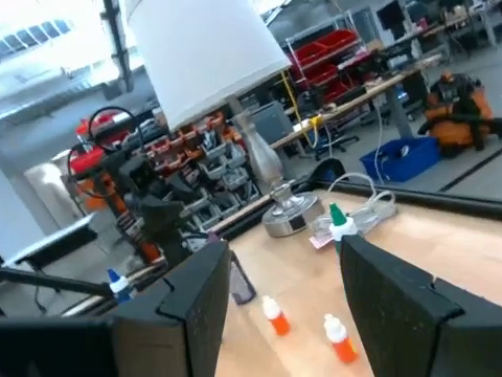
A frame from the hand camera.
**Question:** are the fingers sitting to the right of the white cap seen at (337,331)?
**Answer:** no

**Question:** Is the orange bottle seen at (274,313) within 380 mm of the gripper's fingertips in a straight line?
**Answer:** yes

